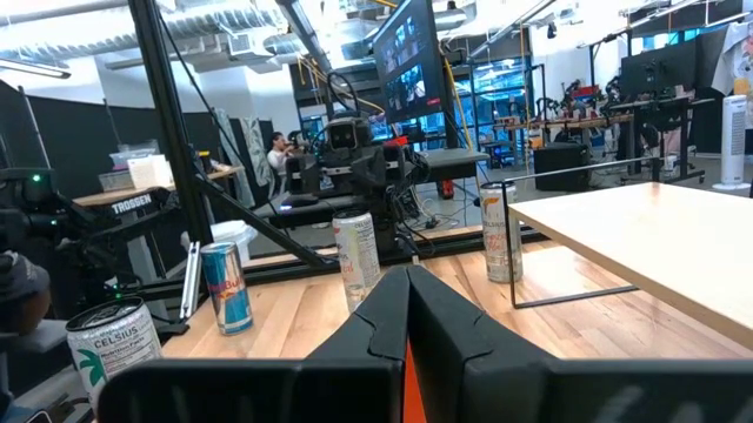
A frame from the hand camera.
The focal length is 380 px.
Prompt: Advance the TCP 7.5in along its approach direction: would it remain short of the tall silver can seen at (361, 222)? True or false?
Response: True.

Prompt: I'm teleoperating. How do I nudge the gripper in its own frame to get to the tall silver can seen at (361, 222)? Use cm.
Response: 2.6cm left; 12.9cm down; 36.4cm forward.

